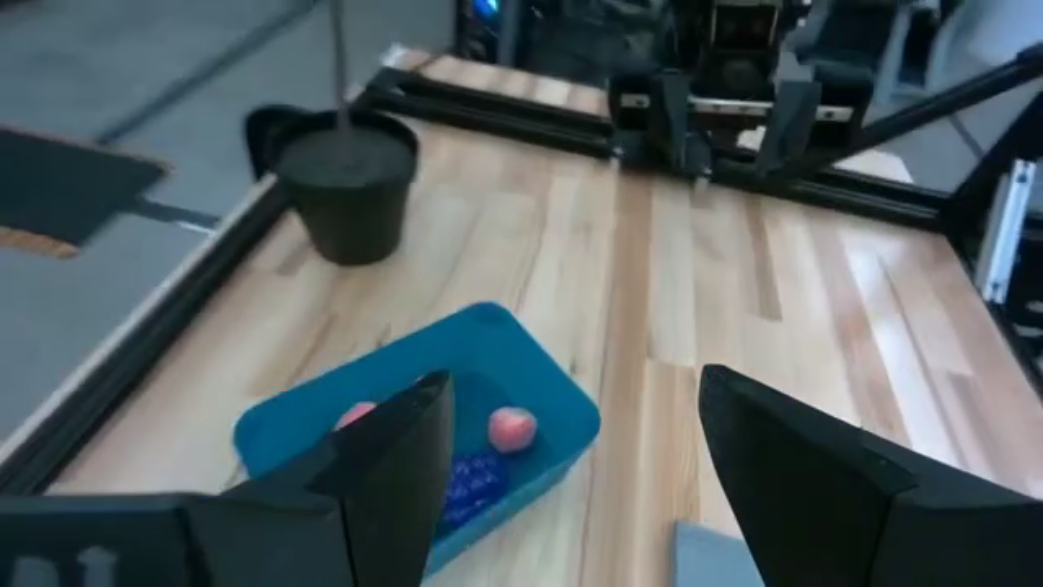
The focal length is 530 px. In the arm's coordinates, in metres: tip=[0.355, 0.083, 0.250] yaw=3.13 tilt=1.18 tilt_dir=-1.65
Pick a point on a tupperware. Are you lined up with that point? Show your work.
Tupperware: at (476, 366)
Where the gripper would land if lowered vertically: below the picture
Offset right in the picture ≈ -0.017 m
Offset up in the picture ≈ 0.198 m
Picture right, in the arm's axes = (cos(yaw), sin(yaw)) = (cos(3.13), sin(3.13)) = (-1.000, 0.012)
Picture up, in the arm's axes = (-sin(yaw), cos(yaw)) = (-0.012, -1.000)
Move = offset right × picture right + offset up × picture up = -0.017 × (-1.000, 0.012) + 0.198 × (-0.012, -1.000) = (0.015, -0.198) m
New position = tip + move = (0.355, 0.083) + (0.015, -0.198) = (0.370, -0.115) m
Distance to move = √(0.015² + (-0.198)²) = 0.199 m
Lined up (within 0.02 m)? 0.199 ≥ 0.02, so no
